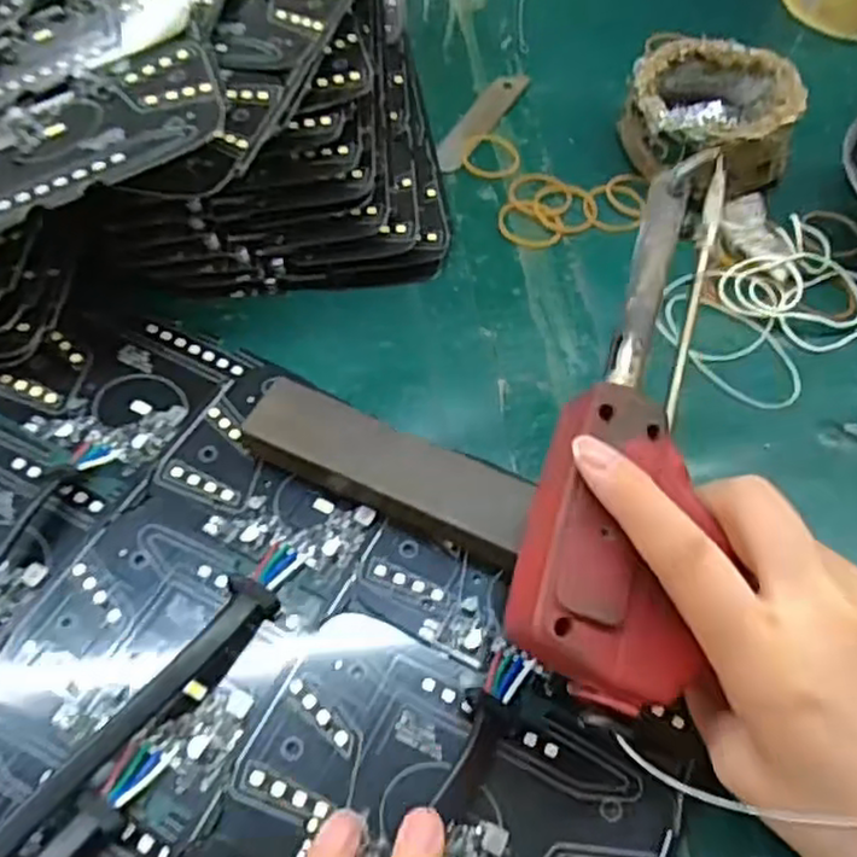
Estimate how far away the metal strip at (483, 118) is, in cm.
44.8
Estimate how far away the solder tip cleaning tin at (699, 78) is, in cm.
42.8
